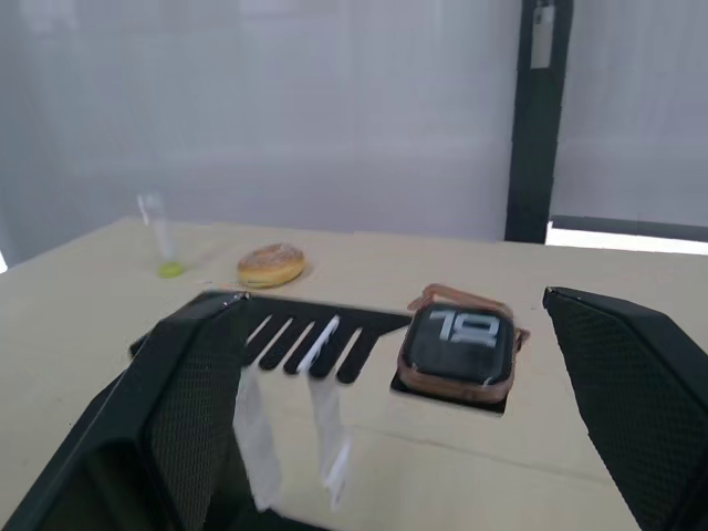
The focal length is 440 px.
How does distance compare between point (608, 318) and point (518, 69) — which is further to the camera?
point (518, 69)

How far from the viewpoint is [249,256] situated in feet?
2.03

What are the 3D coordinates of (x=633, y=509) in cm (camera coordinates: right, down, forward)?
(4.7, 4.1, 7.3)

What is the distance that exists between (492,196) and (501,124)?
0.13 meters

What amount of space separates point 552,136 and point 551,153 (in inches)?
1.05

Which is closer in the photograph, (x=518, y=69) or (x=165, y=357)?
(x=165, y=357)

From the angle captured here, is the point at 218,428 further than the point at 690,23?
No

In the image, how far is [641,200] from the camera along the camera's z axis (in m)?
0.75

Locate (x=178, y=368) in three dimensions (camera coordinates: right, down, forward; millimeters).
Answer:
(-26, 15, 66)

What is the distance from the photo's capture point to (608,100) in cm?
70.4

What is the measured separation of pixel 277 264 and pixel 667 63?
2.174 ft

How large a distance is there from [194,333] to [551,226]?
84.3cm

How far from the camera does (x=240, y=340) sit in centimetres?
9.5

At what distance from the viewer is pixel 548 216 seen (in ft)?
2.51

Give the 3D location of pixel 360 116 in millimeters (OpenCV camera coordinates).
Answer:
(15, -283, 835)

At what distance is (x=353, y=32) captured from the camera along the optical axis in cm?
77.9

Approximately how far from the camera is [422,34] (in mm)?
746

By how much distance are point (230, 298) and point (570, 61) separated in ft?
2.60

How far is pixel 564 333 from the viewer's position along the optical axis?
0.10m

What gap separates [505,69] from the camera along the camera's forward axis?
2.376 ft

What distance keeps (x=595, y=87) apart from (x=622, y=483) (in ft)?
2.59
